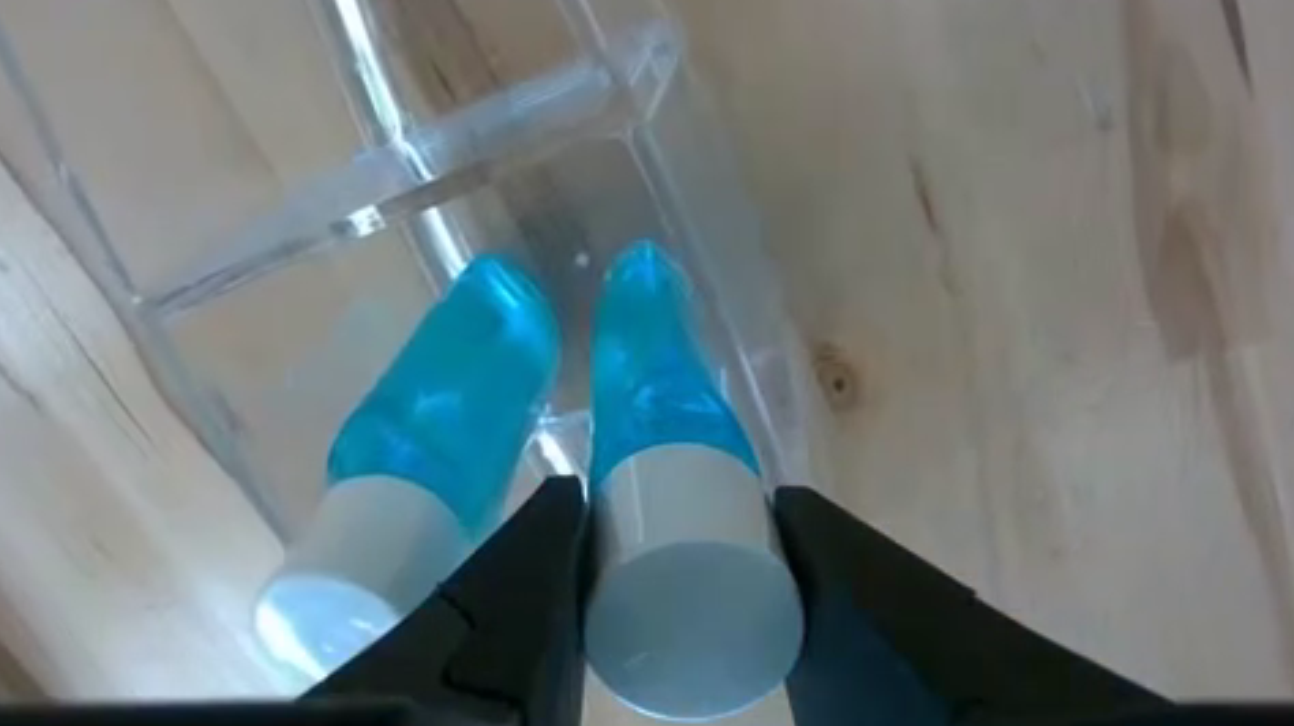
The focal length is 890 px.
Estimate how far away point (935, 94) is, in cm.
14.9
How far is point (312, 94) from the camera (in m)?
0.166
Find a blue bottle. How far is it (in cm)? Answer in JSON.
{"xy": [435, 435], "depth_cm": 11.8}
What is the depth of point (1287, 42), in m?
0.137
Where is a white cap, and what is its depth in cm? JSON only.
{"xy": [694, 604], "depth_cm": 8.2}
